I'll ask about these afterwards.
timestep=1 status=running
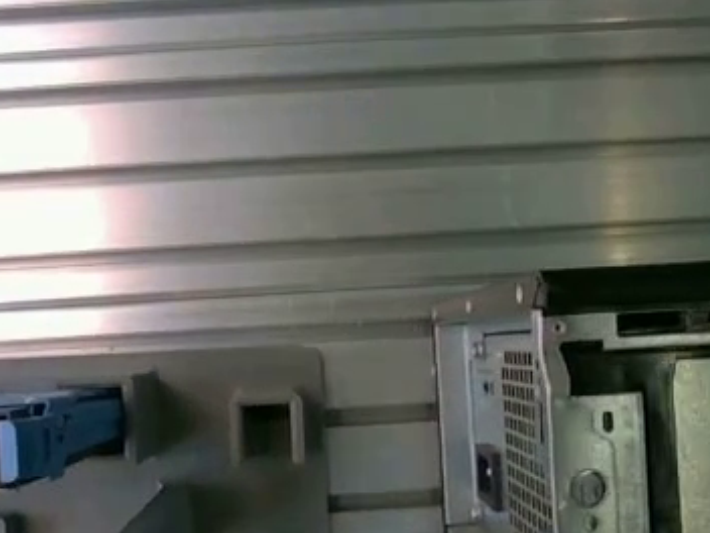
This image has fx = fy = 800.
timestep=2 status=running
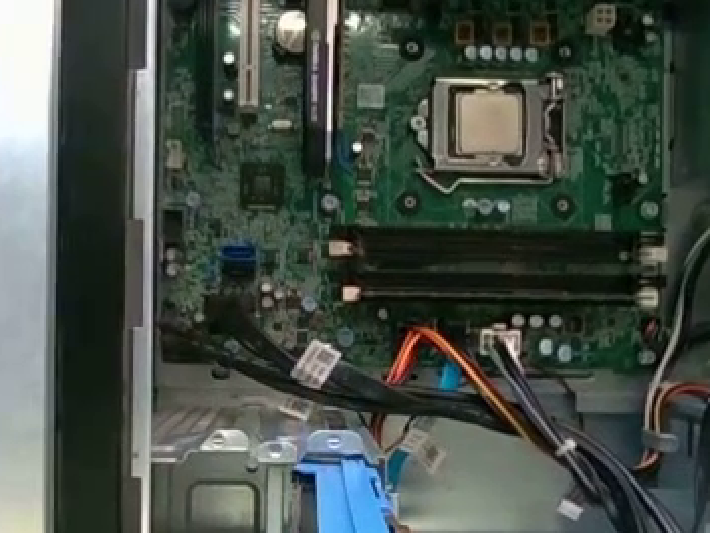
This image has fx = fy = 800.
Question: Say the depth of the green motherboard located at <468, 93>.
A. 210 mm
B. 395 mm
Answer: B

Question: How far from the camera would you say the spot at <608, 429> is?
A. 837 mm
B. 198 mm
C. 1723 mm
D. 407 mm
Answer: D

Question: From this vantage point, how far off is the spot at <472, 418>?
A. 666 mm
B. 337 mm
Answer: B

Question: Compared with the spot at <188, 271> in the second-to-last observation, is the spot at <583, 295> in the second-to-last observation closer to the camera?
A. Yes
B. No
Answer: A

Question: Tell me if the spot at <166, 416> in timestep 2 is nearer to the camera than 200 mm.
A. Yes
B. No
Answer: B

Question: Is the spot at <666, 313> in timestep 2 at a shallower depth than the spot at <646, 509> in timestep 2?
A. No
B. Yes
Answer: A

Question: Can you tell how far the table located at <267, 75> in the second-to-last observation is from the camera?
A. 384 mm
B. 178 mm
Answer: A

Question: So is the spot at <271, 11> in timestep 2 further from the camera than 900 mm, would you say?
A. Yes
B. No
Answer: B

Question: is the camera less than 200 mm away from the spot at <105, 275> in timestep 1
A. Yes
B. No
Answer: B

